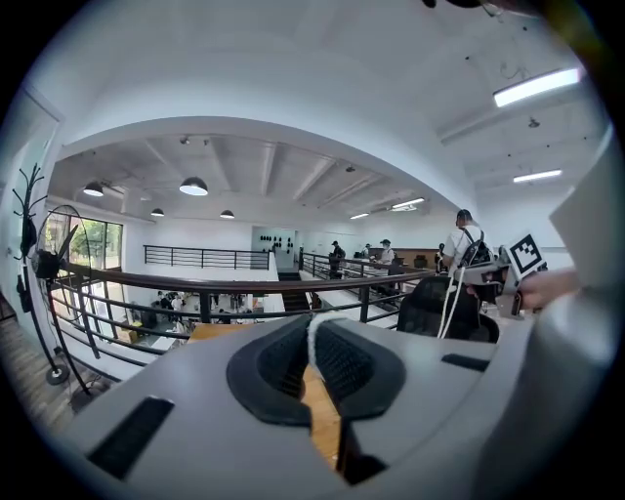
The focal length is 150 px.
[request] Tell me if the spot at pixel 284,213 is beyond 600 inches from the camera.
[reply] no
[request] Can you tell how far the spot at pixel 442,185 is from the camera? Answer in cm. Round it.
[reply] ~186 centimetres
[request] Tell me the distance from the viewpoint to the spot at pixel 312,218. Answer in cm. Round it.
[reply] ~698 centimetres
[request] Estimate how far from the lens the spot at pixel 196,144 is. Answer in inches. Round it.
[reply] ~99 inches
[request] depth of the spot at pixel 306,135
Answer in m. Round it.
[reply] ~1.02 metres
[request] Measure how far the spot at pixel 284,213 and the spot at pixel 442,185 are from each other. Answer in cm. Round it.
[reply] ~575 centimetres
